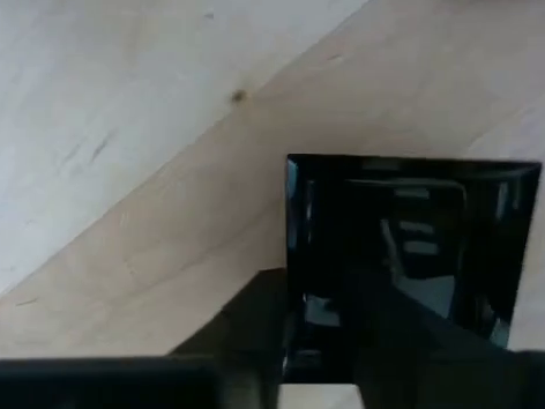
[request] Which is at less depth: the wall near x=293, y=228 or point x=264, y=324?
[reply] Point x=264, y=324
[request] What depth does the camera see point x=79, y=265 at, in cm?
[reply] Around 9.3 centimeters
[request] distance from camera to point x=232, y=111, in cm?
[reply] Around 8.4 centimeters
[request] I want to know how far the plate near x=415, y=246 is from the camera. Measure in cm.
[reply] Around 8.8 centimeters
